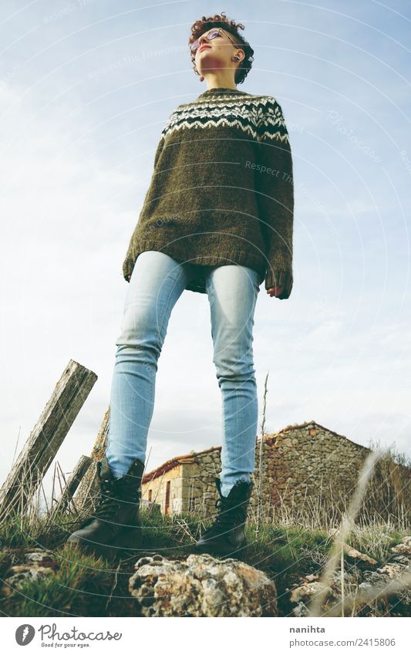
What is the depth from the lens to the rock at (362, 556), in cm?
267.4
